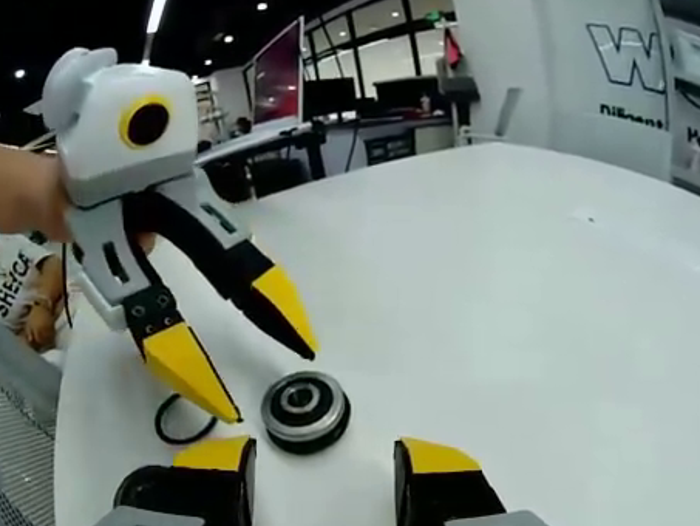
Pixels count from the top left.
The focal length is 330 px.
Q: What depth does the camera see point column 272, row 266 at? No need to be exact. Don't use digits.
A: One hundred fifty-eight millimetres.
Q: the depth at point column 234, row 147? No need to be exact. Don't use digits.
A: Five hundred sixty-one millimetres.
Q: Find the real distance, not the image one, between point column 272, row 266 and point column 326, row 291. No need to be exact. Don't use digits.
A: One hundred eleven millimetres.
